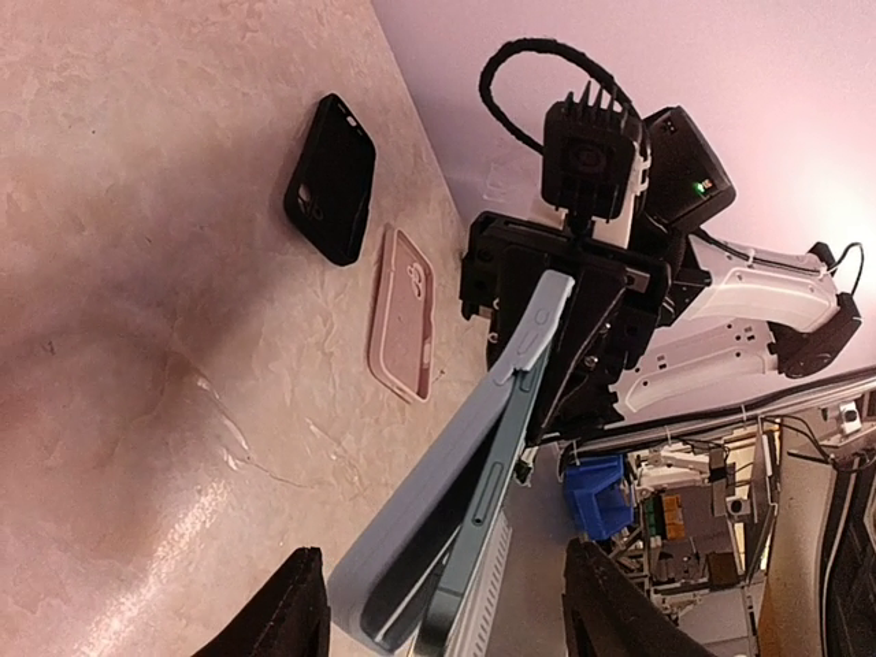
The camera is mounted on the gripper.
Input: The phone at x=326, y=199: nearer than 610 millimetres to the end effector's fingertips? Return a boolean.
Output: true
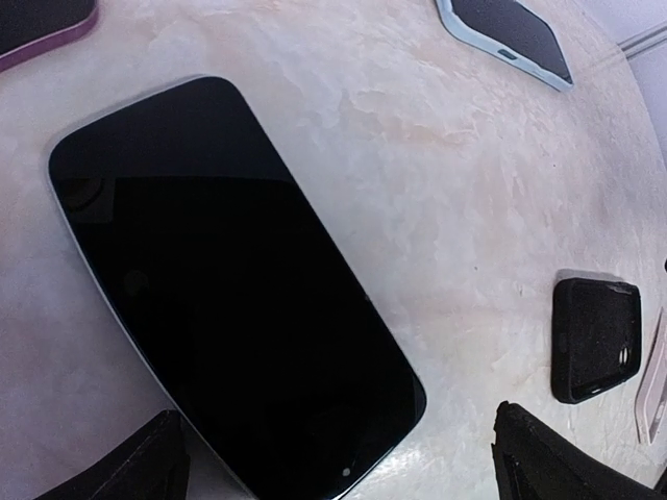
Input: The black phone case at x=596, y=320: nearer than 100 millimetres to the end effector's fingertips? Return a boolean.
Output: false
